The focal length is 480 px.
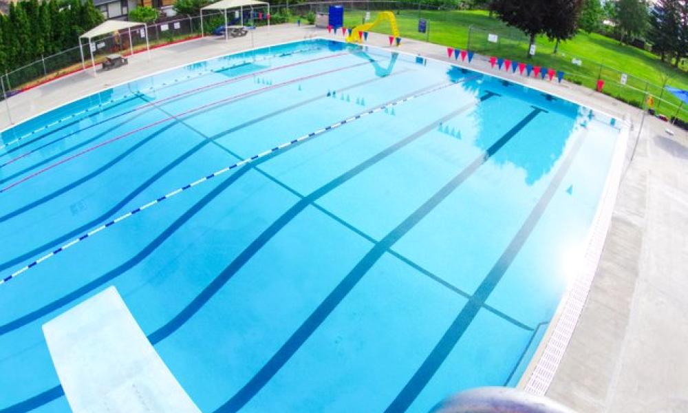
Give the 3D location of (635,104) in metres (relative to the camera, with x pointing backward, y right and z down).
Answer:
(-17.55, 10.76, -3.75)

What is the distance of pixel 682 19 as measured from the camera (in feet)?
85.4

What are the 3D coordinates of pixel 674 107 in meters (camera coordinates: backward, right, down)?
(-17.64, 12.27, -3.67)

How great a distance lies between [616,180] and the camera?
12219 mm

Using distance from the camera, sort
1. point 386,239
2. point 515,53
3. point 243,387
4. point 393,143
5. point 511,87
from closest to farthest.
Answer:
point 243,387 → point 386,239 → point 393,143 → point 511,87 → point 515,53

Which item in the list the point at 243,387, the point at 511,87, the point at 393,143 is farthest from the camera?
the point at 511,87

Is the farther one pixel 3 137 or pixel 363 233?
pixel 3 137

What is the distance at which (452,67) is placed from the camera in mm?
21156

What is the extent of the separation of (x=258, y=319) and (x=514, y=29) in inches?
1016

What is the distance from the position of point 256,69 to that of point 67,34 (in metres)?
7.67

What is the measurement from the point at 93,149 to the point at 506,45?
20.2m

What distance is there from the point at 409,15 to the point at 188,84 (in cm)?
1866

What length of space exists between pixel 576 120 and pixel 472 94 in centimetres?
388

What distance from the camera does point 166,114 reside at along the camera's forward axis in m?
15.5

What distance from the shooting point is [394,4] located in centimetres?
3319

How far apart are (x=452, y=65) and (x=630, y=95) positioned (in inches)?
283

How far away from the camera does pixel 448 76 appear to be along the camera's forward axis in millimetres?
20047

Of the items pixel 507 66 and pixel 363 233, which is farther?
pixel 507 66

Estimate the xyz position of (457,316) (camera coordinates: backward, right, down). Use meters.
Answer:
(-8.28, 1.97, 1.92)

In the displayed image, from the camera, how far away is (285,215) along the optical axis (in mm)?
10609

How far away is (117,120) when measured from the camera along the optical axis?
1535 cm

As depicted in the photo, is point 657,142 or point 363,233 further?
point 657,142

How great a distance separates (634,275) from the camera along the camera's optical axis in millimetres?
8891
